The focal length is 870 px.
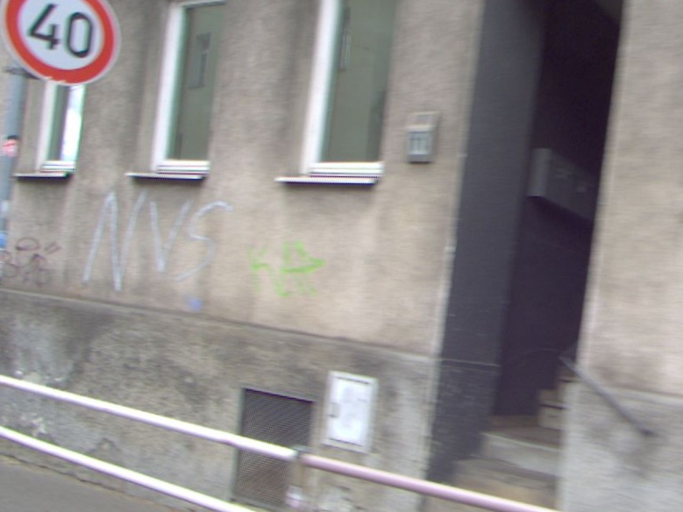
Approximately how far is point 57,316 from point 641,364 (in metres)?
5.02

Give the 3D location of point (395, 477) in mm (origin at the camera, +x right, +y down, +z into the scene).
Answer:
(310, 1267, 5144)

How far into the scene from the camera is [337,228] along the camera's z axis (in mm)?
5814

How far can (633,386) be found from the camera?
419 centimetres

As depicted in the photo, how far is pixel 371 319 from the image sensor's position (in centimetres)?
548

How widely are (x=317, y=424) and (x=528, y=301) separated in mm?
1735

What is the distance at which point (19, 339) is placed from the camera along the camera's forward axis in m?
7.99

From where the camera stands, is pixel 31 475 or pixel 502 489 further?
pixel 31 475

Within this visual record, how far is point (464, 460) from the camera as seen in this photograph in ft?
17.4

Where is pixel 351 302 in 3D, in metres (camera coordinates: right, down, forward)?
(0.07, 0.29, 5.63)

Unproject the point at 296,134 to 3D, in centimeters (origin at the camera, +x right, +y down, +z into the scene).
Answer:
(-27, -78, 629)

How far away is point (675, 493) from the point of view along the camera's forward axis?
3.92 meters

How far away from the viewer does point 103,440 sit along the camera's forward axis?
7073mm

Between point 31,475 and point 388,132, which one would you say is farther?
point 31,475

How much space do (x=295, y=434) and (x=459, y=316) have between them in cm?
162

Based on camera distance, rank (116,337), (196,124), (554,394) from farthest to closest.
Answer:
(196,124) → (116,337) → (554,394)

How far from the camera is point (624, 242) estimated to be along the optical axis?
4.35m

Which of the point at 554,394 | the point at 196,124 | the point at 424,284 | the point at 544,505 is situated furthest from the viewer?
the point at 196,124

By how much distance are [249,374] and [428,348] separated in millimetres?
1444

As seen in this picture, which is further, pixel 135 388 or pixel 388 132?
pixel 135 388

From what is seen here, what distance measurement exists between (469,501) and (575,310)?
228 centimetres

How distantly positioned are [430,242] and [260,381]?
1553mm

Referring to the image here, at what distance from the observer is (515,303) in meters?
6.02
